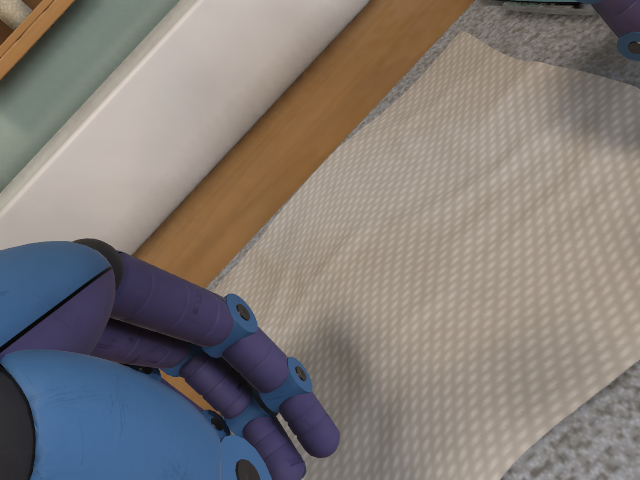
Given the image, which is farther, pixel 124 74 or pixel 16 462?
pixel 124 74

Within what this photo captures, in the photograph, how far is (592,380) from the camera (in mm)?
238

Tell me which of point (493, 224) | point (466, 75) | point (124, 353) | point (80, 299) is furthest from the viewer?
point (466, 75)

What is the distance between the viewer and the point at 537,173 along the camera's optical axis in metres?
0.318

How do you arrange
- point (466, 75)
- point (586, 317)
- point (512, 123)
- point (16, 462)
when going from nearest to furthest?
point (16, 462), point (586, 317), point (512, 123), point (466, 75)

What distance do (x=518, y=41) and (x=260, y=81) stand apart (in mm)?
285

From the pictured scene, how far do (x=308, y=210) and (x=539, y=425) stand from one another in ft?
0.805

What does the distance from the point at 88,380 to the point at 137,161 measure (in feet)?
1.678

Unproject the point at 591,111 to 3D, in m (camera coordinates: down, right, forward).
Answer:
(-0.077, 0.164, 0.319)

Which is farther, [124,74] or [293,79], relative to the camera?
[293,79]

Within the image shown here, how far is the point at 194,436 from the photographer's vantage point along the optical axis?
98mm

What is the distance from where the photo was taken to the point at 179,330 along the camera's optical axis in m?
0.153

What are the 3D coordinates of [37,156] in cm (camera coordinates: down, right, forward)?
(-8.7, -29.6, 55.5)

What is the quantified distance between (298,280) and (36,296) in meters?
0.299

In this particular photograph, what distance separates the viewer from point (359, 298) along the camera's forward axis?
34.8 centimetres

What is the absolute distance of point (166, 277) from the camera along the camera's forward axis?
14.7 centimetres

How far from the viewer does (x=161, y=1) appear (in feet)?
1.833

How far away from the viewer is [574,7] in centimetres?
37.0

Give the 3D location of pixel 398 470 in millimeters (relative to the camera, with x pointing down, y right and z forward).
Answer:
(117, 40, 269)

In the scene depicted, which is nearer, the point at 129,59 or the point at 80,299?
the point at 80,299

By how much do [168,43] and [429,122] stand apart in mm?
282

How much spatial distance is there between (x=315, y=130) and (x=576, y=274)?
0.313 meters

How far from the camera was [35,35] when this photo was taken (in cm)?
47.9
